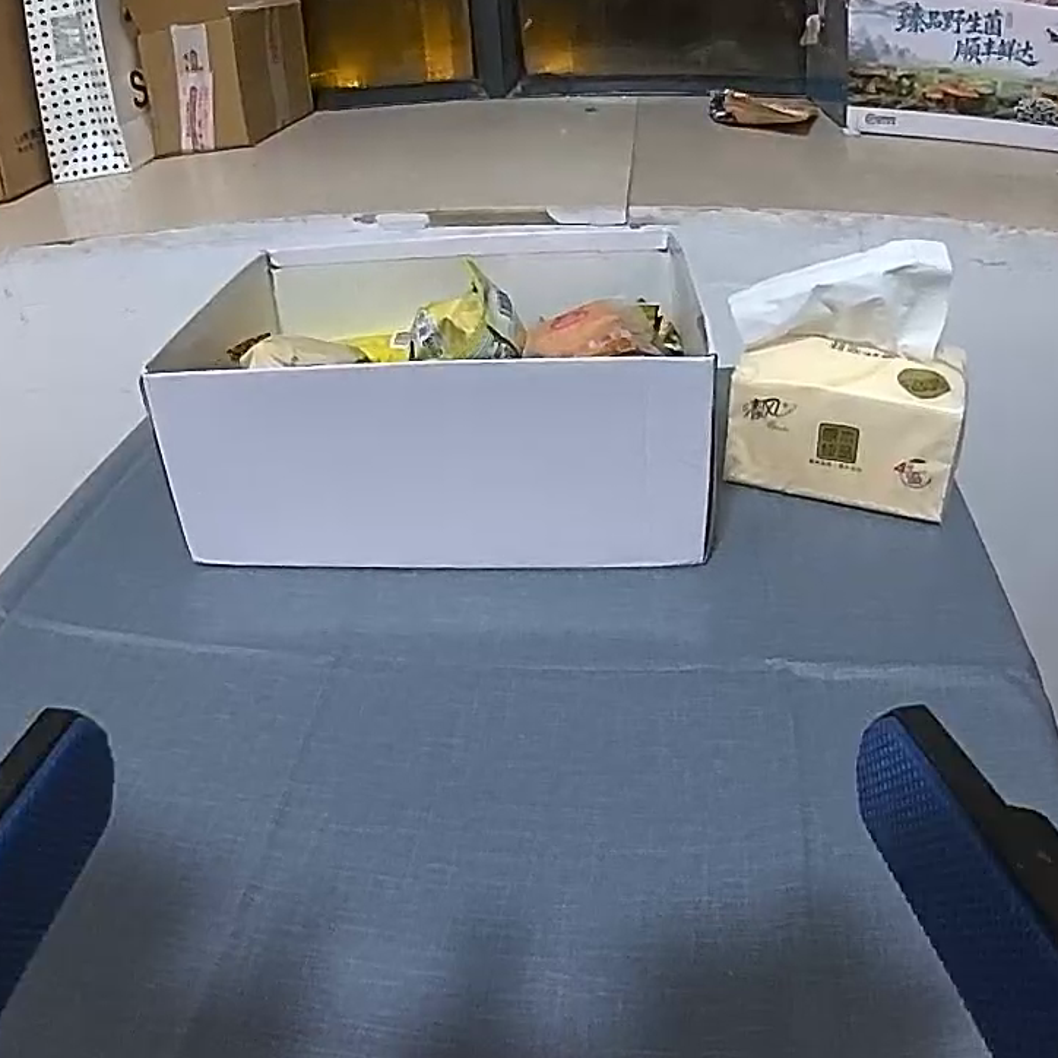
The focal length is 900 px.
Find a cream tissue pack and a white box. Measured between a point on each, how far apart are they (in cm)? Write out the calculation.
Cream tissue pack: at (845, 401), depth ~ 45.4 cm
White box: at (520, 459), depth ~ 43.2 cm
Offset across the image ~ 17.9 cm
Depth offset = 45.4 - 43.2 = 2.2 cm
Total distance = sqrt(offset across the image**2 + depth offset**2) = sqrt(17.9**2 + 2.2**2) = 18.0 cm
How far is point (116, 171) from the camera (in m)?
0.917
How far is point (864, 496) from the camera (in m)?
0.473
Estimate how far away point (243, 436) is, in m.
0.443
